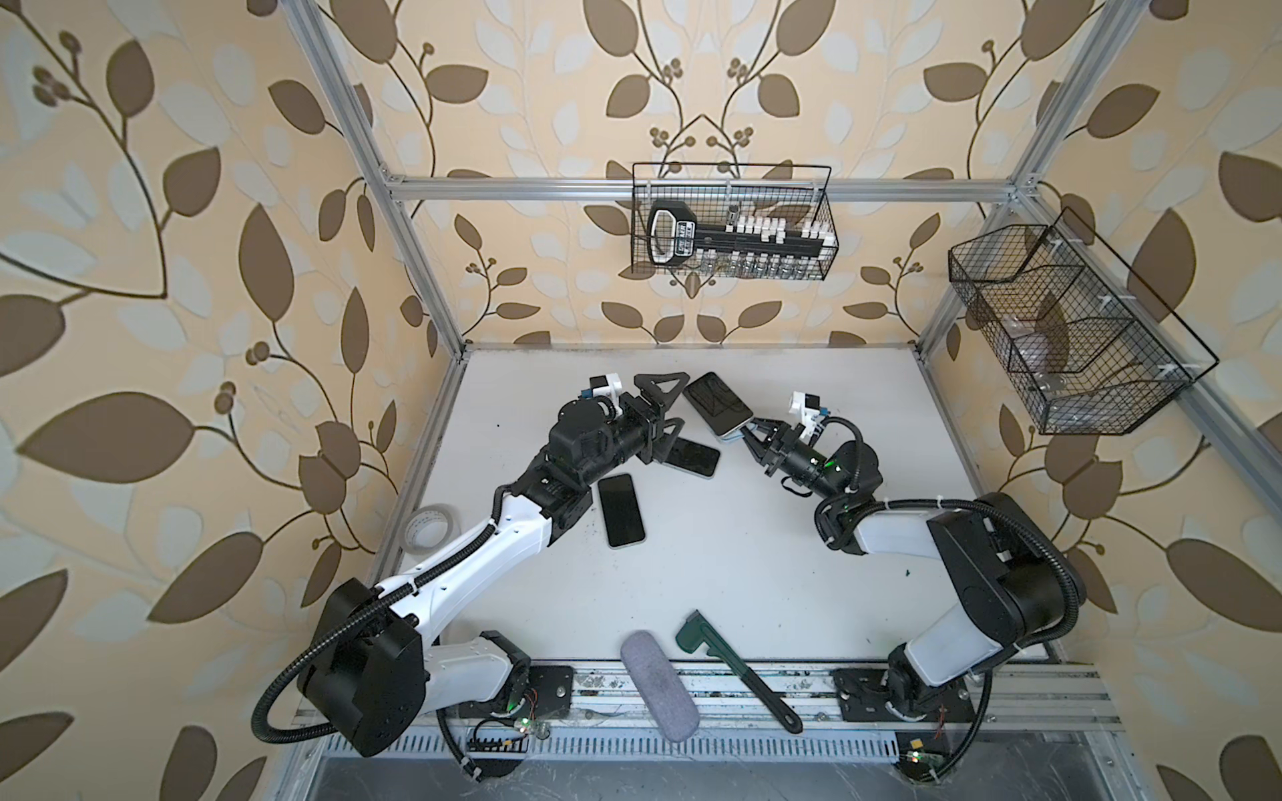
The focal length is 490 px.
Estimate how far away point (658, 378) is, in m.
0.68
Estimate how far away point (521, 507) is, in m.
0.56
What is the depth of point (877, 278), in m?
1.10
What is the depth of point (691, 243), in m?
0.86
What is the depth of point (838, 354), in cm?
122.0
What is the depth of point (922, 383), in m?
1.15
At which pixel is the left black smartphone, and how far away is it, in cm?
(623, 516), 93.1 cm
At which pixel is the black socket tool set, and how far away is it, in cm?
(742, 245), 85.0 cm
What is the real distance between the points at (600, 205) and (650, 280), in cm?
20.3
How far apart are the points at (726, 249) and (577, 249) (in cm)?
34.8
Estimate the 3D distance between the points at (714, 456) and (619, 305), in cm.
42.5
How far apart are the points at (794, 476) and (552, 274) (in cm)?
69.0
